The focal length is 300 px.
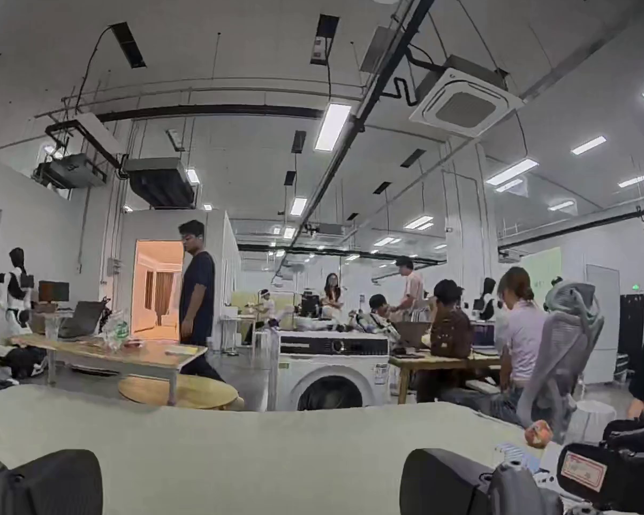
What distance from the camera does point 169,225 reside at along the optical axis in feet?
19.535

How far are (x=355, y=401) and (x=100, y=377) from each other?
3131mm

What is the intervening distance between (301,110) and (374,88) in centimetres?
106.3

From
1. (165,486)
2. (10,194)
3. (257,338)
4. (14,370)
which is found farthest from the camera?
(257,338)

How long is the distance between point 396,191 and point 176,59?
6960 millimetres

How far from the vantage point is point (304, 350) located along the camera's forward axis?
1436 millimetres

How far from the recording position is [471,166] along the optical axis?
6.912 meters

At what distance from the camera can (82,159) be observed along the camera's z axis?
4.060 metres

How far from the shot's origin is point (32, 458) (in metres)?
0.346

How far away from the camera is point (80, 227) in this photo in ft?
15.584

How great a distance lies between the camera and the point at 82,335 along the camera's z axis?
4.025 ft

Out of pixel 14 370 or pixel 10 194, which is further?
pixel 10 194

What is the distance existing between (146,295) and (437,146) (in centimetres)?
783.9

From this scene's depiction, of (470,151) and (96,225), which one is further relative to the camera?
(470,151)

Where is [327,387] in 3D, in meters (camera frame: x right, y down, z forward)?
(0.046, 0.654, 1.456)

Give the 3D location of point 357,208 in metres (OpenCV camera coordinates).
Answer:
(1.154, -1.576, 9.788)

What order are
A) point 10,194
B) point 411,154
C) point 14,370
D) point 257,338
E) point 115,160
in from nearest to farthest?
point 14,370
point 10,194
point 115,160
point 257,338
point 411,154

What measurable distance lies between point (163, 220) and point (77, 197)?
1.971m

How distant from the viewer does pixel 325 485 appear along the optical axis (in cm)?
55.1

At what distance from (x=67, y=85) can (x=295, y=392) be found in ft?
21.970

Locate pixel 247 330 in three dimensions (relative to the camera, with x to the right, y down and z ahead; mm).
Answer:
(-1676, 1644, 6608)

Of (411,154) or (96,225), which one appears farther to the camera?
(411,154)

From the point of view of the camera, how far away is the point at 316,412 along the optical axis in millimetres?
1108
